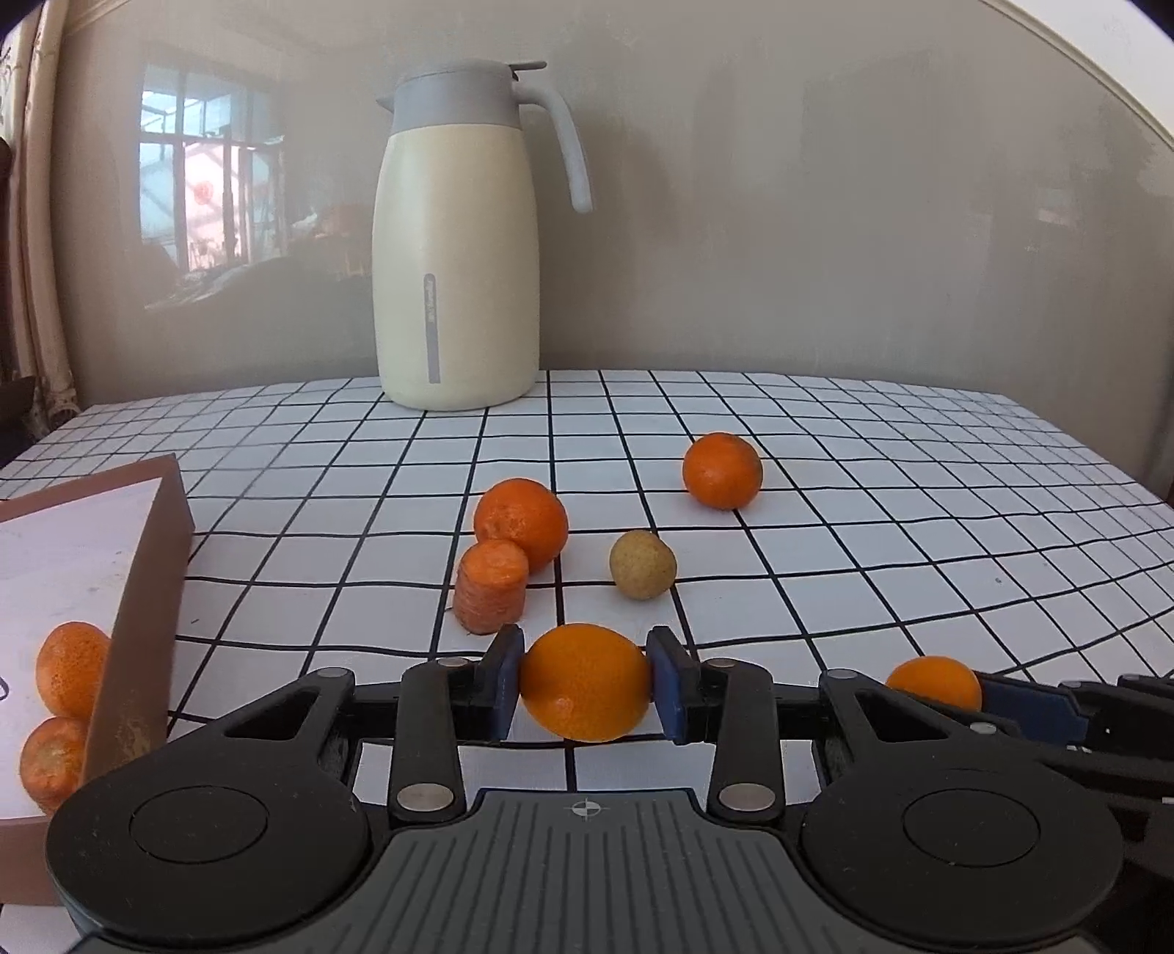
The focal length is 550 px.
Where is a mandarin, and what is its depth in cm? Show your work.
Position in the image: (519, 511)
Edge pixels: (482, 495), (563, 545)
Size in pixels = √((563 − 482)² + (545 − 495)²) = 95 px
Actual size ≈ 3.9 cm
Distance = focal length × actual size ÷ size in pixels = 550 × 3.9 ÷ 95 = 22.6 cm
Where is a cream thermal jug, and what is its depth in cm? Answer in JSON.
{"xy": [454, 243], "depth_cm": 33.6}
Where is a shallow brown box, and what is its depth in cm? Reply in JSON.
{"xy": [148, 684], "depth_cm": 13.1}
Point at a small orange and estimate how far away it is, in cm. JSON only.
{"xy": [585, 677], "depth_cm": 12.6}
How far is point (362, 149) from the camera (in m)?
0.403
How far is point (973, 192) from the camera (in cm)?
43.8
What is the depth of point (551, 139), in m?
0.415
